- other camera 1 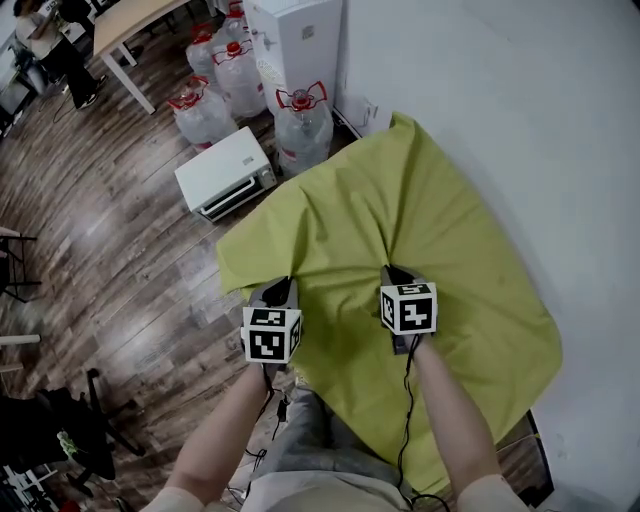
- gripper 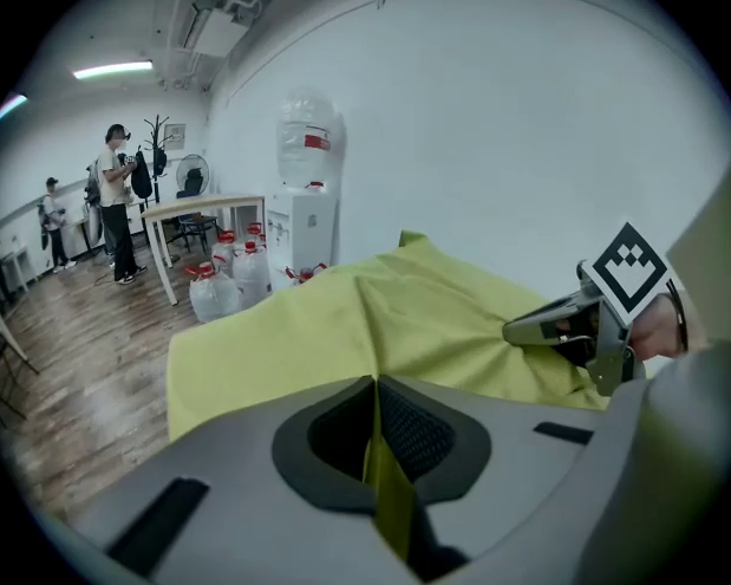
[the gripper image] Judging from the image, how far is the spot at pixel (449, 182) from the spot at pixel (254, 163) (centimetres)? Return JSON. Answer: {"value_cm": 175.4}
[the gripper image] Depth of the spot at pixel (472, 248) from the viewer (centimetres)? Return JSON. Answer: {"value_cm": 61.7}
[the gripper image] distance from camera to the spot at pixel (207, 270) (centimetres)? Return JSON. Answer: {"value_cm": 69.9}
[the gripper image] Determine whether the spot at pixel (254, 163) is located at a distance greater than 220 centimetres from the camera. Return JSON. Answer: {"value": false}
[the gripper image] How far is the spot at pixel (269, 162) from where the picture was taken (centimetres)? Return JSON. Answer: {"value_cm": 116.7}
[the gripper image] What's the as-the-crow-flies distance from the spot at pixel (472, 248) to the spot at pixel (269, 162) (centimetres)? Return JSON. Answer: {"value_cm": 159.7}
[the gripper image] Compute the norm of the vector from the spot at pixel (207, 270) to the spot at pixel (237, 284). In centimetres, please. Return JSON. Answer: {"value_cm": 32.8}
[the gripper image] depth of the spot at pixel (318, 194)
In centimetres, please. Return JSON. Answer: {"value_cm": 80.9}
